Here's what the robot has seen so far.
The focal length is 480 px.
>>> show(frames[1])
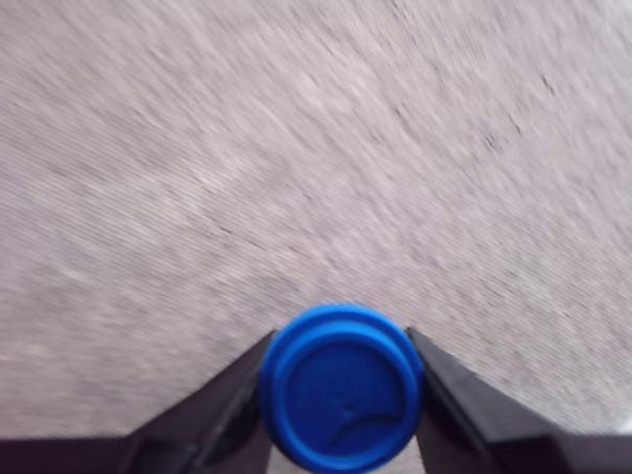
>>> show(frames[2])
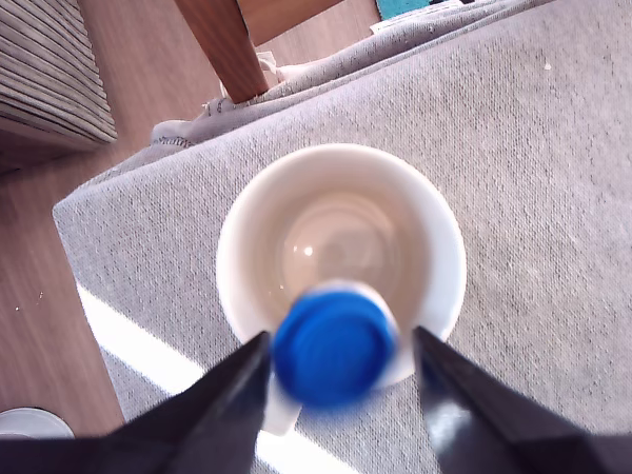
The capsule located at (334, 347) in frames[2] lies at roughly 12.1 cm from the camera.
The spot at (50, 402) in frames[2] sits 101.2 cm from the camera.
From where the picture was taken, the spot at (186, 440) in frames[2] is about 7.9 cm away.
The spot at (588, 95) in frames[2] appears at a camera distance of 24.2 cm.
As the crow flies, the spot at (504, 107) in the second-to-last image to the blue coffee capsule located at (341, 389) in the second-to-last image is 12.5 cm.
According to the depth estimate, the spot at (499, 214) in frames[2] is 24.3 cm from the camera.
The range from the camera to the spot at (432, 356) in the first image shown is 10.9 cm.
